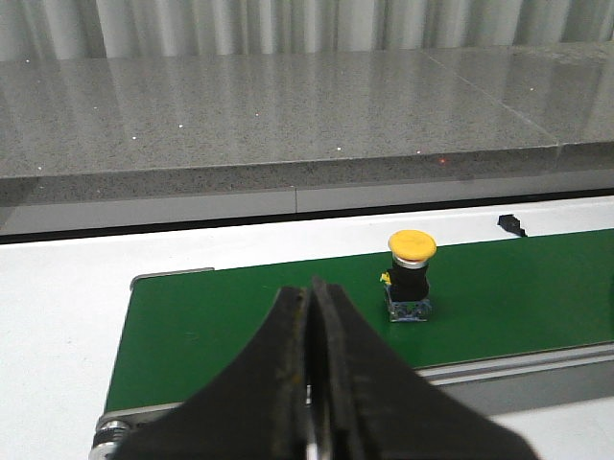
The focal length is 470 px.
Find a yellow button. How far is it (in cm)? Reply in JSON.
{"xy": [410, 244], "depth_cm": 37.6}
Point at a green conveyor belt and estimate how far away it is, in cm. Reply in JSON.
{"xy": [516, 296], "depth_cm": 43.0}
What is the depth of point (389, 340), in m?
0.386
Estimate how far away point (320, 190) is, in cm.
65.9
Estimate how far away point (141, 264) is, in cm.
59.0
